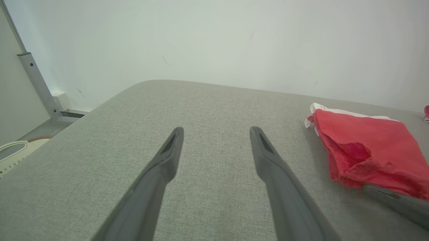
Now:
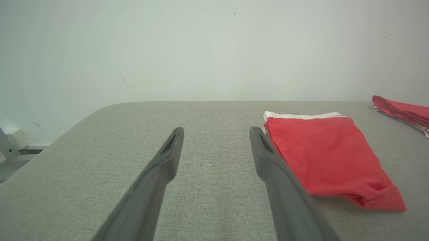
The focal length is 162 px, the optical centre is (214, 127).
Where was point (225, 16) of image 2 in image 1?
[275, 0]
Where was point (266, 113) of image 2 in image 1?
[314, 104]
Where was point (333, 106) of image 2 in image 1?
[380, 110]
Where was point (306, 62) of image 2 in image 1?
[355, 59]
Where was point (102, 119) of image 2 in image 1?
[143, 92]
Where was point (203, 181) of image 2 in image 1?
[242, 163]
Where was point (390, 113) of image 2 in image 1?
out of view
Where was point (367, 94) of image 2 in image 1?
[418, 104]
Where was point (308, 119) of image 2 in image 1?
[360, 117]
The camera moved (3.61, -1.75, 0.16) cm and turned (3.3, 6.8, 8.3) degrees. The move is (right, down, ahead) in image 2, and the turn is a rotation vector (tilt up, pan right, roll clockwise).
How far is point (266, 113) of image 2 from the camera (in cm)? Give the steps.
Same point in image 1: (314, 104)
Lens distortion: small
Without the rotation = (314, 104) rotated by (-3.3, -6.8, -8.3) degrees = (285, 103)
Parallax in x = 285 − 266 = 19 px
Pixels from centre = 285 − 214 = 71 px
Depth = (focal length × move right − pixels from centre × move ahead) / parallax = (162 × 3.61 − 71 × 0.16) / 19 = (584.82 − 11.36) / 19 = 573.46 / 19 = 30.2 cm
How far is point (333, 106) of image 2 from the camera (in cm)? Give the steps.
Same point in image 1: (380, 110)
Lens distortion: too large to triangulate
Depth ≈ 45.7 cm
